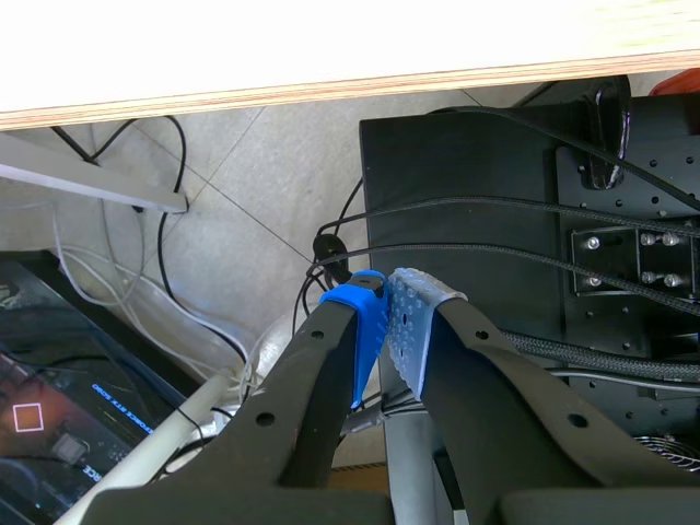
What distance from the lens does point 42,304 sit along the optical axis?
0.768 metres

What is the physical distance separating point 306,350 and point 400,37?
0.099 m

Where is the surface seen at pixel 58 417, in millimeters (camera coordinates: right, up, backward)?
(-444, -220, -641)

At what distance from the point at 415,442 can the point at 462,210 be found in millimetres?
208

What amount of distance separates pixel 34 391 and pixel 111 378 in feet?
0.405

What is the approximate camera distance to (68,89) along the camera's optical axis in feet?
0.419

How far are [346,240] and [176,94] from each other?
736mm

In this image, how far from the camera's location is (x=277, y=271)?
873 millimetres

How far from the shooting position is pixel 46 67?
5.01 inches

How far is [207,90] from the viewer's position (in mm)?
128

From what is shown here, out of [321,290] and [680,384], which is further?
[321,290]

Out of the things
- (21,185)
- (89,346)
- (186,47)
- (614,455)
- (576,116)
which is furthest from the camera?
(21,185)

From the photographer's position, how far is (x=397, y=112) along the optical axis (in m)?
0.847

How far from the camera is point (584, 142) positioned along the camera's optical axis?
34.2 cm

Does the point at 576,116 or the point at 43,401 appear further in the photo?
the point at 43,401

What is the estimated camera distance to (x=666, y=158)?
1.155 ft

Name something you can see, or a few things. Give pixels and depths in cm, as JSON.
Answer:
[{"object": "floor", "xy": [252, 175], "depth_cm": 85.8}]

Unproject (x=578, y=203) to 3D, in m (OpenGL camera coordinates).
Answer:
(0.187, 0.056, -0.355)
